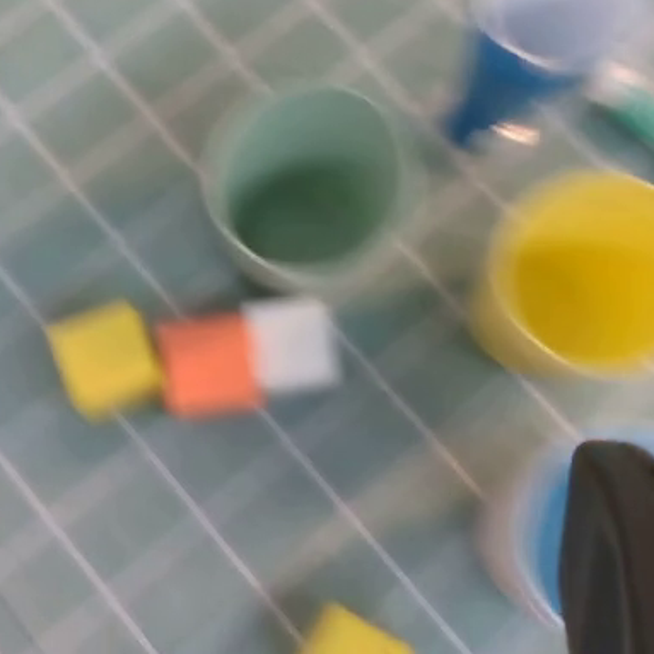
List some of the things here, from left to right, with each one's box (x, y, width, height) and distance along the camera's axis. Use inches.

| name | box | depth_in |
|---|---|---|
| yellow cube | [46, 302, 116, 118] | 16.3 |
| orange cube | [155, 314, 110, 104] | 16.4 |
| green cup | [203, 87, 212, 208] | 18.8 |
| white cube | [242, 297, 100, 97] | 16.8 |

